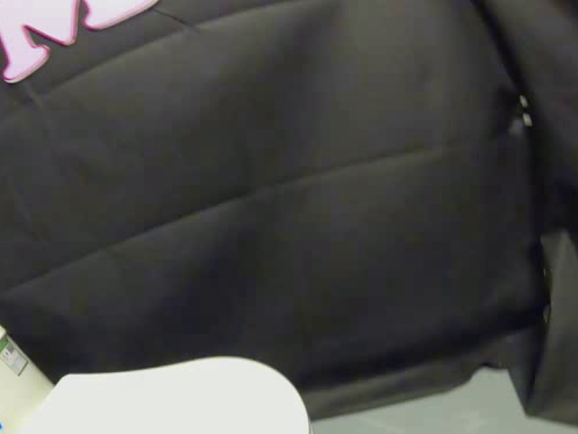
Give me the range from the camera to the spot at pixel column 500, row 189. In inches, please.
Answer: 25.5
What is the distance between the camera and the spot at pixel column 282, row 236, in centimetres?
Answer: 65.9
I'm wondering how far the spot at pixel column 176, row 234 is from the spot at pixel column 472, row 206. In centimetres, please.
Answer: 54.2
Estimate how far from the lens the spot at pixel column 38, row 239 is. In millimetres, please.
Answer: 646
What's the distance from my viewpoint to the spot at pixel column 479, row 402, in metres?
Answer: 0.555
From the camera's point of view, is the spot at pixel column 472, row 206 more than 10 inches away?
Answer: Yes
